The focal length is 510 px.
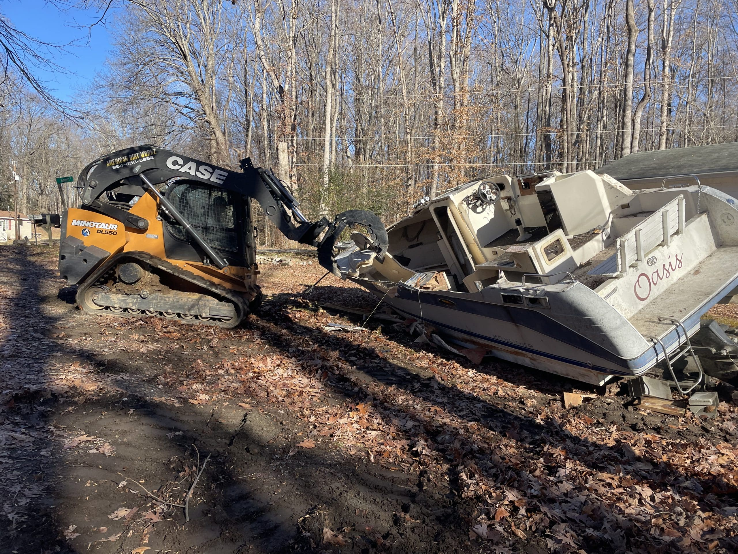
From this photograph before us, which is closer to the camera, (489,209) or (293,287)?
(489,209)

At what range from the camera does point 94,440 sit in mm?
4152

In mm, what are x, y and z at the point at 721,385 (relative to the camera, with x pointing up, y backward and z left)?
(-1278, -5977, -4134)

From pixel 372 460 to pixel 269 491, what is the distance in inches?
38.9

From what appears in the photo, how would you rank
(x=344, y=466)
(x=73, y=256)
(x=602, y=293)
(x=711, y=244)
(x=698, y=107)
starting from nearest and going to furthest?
(x=344, y=466), (x=602, y=293), (x=711, y=244), (x=73, y=256), (x=698, y=107)

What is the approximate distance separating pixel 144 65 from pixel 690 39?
37.0m

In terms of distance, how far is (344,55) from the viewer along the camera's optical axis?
37.8 metres

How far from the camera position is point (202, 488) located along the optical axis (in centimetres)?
363

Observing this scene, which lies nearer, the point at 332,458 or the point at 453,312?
the point at 332,458

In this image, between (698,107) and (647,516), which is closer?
(647,516)

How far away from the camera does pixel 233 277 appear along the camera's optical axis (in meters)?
8.52

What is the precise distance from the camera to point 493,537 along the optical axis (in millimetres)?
3293

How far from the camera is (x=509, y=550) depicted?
3.17 m

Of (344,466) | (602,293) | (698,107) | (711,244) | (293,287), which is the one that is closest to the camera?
(344,466)

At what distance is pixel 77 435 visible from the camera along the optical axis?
166 inches

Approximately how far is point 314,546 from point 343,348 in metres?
4.73

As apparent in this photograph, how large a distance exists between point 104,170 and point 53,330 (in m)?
2.68

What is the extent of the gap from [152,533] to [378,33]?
120 ft

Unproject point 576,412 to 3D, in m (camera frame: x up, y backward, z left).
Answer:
(-1.50, -5.64, -2.30)

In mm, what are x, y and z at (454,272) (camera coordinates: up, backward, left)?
(90, -9664, -1628)

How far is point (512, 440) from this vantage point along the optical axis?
193 inches

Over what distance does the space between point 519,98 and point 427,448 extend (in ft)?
125

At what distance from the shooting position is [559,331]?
5.80 m
